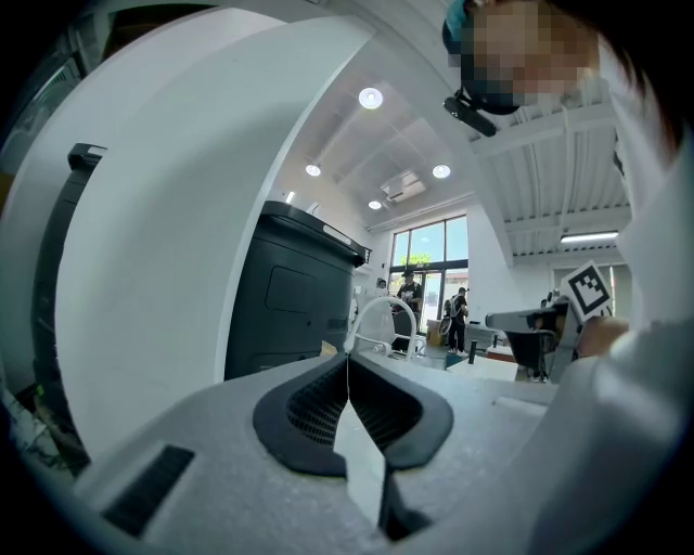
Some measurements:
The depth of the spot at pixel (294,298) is 49 cm.
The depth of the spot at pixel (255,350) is 40 cm.
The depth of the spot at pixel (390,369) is 8 cm.
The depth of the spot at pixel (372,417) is 8 cm.
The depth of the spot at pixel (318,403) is 7 cm.
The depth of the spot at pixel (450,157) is 376 cm.
